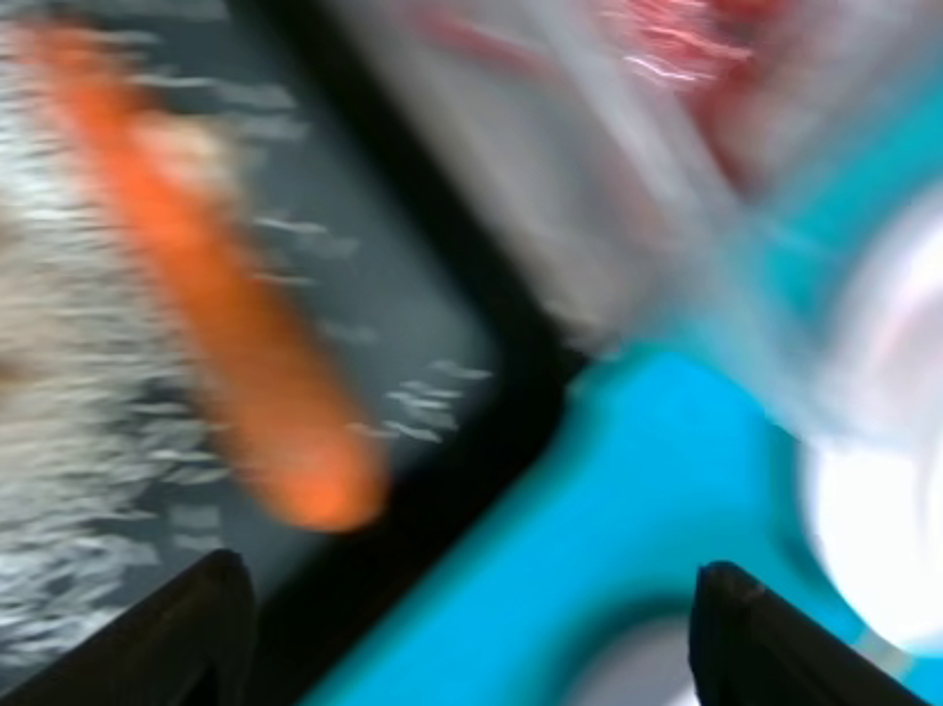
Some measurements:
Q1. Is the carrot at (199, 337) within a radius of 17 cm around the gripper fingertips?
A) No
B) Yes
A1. B) Yes

